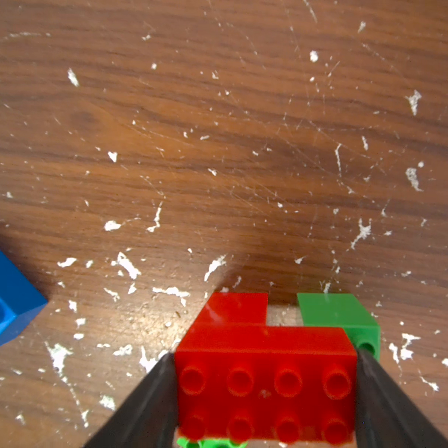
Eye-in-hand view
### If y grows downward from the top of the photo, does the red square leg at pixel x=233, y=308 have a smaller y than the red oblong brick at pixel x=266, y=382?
yes

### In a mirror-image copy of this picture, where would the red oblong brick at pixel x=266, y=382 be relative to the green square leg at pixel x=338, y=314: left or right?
right

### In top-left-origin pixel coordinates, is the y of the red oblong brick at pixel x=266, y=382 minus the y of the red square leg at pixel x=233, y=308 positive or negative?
positive

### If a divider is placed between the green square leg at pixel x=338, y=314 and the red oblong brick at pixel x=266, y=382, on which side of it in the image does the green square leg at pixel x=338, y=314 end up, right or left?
right

